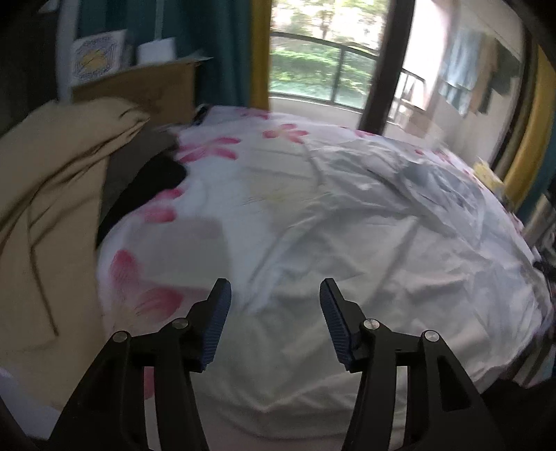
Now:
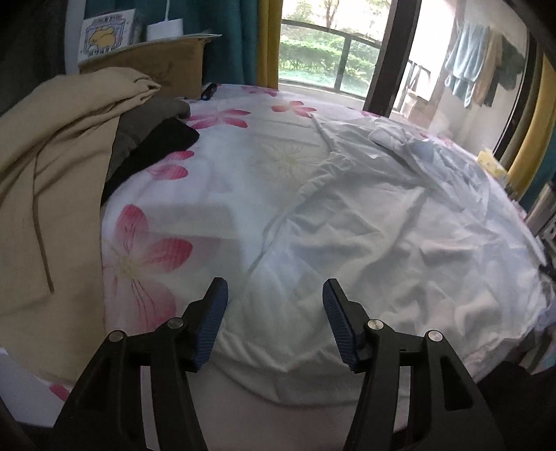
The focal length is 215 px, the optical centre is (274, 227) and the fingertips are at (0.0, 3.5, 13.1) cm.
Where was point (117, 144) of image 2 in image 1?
[107, 187]
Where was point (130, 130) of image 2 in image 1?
[118, 171]
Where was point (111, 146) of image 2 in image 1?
[101, 190]
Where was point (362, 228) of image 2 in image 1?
[348, 272]
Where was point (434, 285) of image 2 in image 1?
[419, 323]
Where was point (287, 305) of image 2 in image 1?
[270, 353]
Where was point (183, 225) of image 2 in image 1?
[172, 273]
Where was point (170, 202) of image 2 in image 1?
[159, 247]
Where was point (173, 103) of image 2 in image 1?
[160, 138]
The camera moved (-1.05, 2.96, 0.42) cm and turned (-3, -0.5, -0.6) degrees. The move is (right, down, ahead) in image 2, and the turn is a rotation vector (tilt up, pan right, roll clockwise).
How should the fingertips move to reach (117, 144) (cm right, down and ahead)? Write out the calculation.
In image 1: (107, 187)
Lens distortion: too large to triangulate
Depth by eye: about 14.7 cm
Right of the camera: about -14.4 cm
Down from the camera: about -7.6 cm
From the fingertips = (right, down, depth) - fingertips = (-14.4, -7.6, 14.7) - (0.0, 3.5, 13.1) = (-14.4, -11.1, 1.6) cm
Between the fingers? no
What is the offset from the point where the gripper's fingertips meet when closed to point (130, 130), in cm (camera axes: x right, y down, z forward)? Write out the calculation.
In image 1: (118, 171)
Lens distortion: too large to triangulate
Depth by eye: about 15.9 cm
Right of the camera: about -14.1 cm
Down from the camera: about -9.5 cm
From the fingertips = (right, down, depth) - fingertips = (-14.1, -9.5, 15.9) - (0.0, 3.5, 13.1) = (-14.1, -13.0, 2.8) cm
Between the fingers? no
